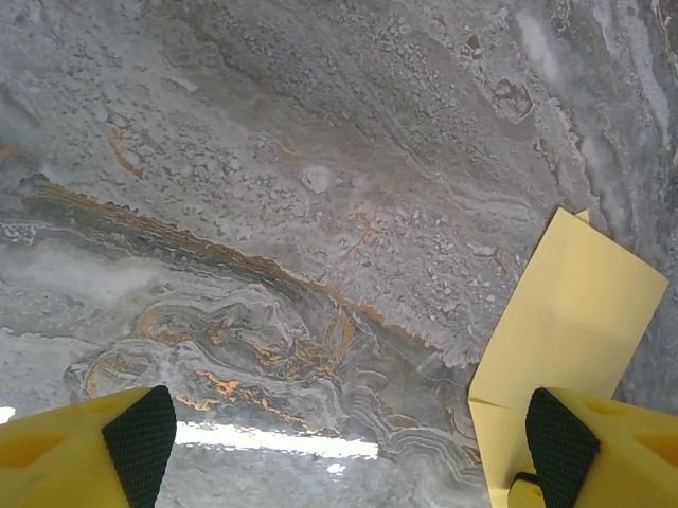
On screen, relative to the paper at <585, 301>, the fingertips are lower.
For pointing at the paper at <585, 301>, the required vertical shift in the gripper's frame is down.
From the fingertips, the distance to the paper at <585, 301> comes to 174 mm.
